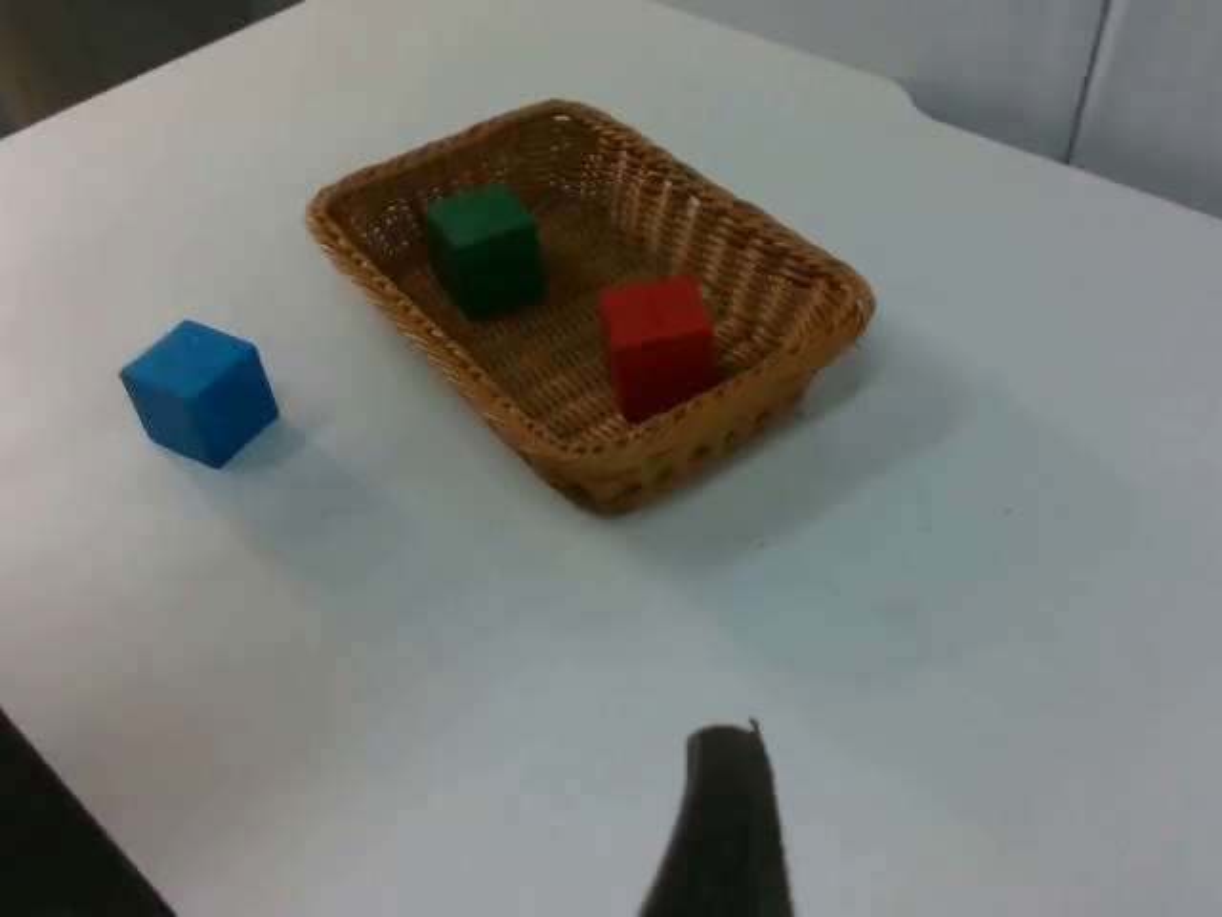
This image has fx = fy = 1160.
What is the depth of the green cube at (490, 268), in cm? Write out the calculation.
True size ≈ 7.0 cm
Edge pixels: (468, 192), (504, 313)
Apparent size = √((504 - 468)² + (313 - 192)²) = 126 px
Distance = focal length × true size / apparent size = 1160 × 7.0 / 126 = 64.4 cm
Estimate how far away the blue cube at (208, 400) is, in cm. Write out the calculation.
True size ≈ 6.8 cm
Edge pixels: (160, 339), (243, 444)
Apparent size = √((243 - 160)² + (444 - 339)²) = 134 px
Distance = focal length × true size / apparent size = 1160 × 6.8 / 134 = 58.9 cm
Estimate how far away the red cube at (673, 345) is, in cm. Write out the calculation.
True size ≈ 5.3 cm
Edge pixels: (606, 359), (713, 337)
Apparent size = √((713 - 606)² + (359 - 337)²) = 109 px
Distance = focal length × true size / apparent size = 1160 × 5.3 / 109 = 56.4 cm
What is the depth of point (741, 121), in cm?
82.3
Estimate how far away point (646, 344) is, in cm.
56.1
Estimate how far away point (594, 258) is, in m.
0.701
